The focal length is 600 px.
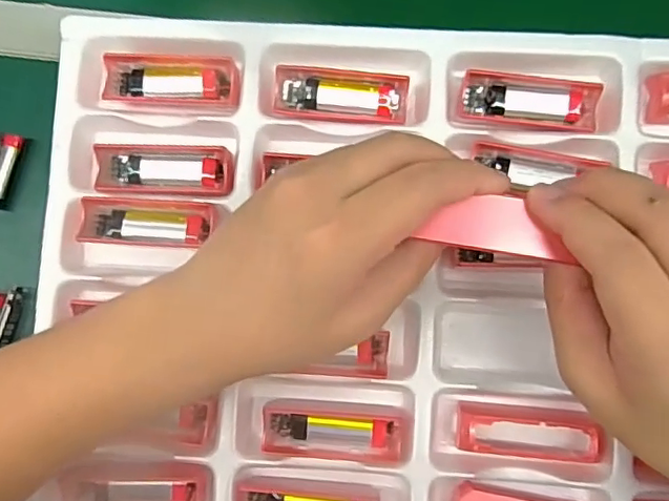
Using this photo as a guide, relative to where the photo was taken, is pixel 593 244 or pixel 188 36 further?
pixel 188 36

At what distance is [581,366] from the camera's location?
0.244 metres

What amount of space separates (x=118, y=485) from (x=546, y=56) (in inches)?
13.99

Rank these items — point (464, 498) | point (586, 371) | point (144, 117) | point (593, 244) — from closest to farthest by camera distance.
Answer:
point (593, 244) → point (586, 371) → point (464, 498) → point (144, 117)

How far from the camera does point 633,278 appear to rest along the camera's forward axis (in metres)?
0.206

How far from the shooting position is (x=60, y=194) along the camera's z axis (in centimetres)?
35.7

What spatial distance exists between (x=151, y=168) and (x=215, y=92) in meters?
0.059

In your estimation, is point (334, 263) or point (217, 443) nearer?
point (334, 263)

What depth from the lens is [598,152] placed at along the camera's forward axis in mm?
355

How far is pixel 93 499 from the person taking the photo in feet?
1.104

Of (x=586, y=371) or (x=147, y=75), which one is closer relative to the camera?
(x=586, y=371)

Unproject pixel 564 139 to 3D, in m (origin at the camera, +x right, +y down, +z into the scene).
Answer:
(0.138, -0.067, 0.357)

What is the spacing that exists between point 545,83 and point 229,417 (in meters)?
0.268

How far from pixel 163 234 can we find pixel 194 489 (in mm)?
149

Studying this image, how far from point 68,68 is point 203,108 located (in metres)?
0.086

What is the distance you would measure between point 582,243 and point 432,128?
0.516 feet

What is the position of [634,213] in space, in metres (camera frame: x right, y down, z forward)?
(0.108, -0.013, 0.214)

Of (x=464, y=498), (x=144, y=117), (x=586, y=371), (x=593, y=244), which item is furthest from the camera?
(x=144, y=117)

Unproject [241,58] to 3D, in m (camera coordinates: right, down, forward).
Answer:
(-0.056, -0.115, 0.359)

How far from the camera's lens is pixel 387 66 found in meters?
0.363

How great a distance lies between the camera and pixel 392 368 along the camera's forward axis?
0.357m

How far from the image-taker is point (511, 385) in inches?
13.45

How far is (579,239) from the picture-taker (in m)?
0.217
